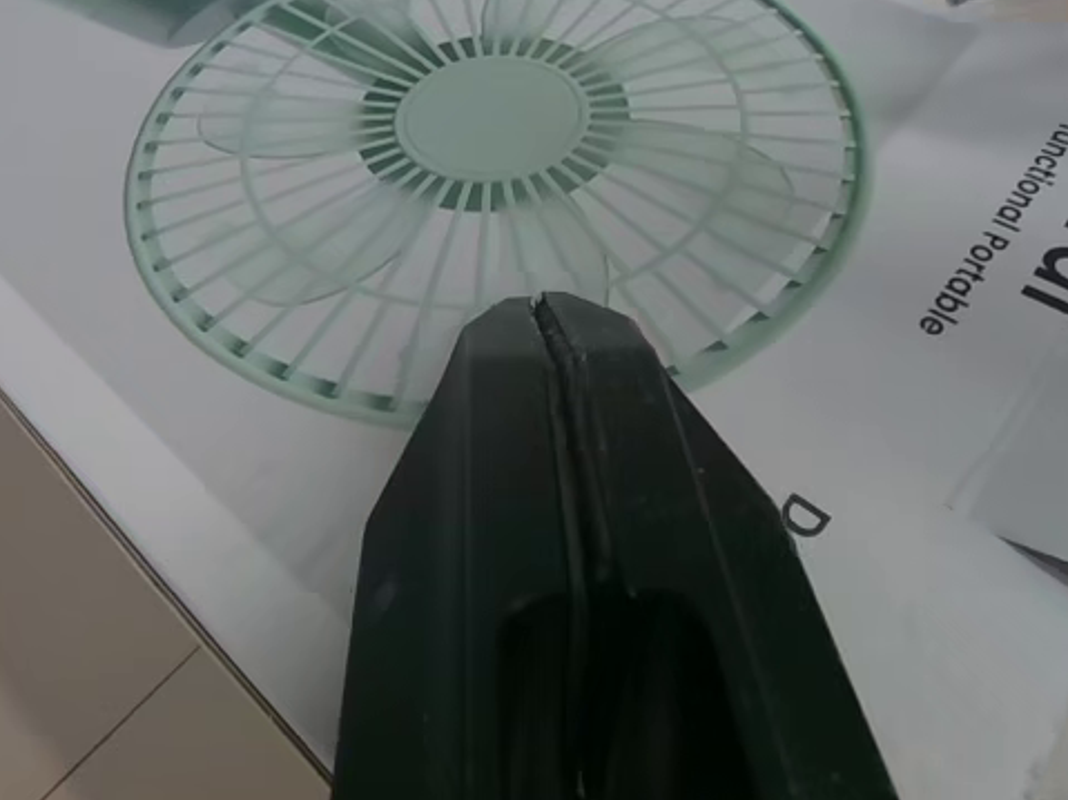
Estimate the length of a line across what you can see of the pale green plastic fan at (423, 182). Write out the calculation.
Real size ≈ 10.7 cm
Edges: (130, 225), (854, 120)
Apparent size = √((854 - 130)² + (225 - 120)²) = 732 px
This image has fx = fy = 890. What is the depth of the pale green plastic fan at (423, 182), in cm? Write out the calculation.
Distance from the camera = focal length · real size / apparent size = 890 · 10.7 / 732 = 13.0 cm
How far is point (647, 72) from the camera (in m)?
0.140
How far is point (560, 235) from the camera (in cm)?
12.1
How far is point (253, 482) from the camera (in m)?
0.097
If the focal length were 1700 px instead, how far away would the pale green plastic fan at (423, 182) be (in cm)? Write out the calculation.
Distance from the camera = focal length · real size / apparent size = 1700 · 10.7 / 732 = 24.8 cm
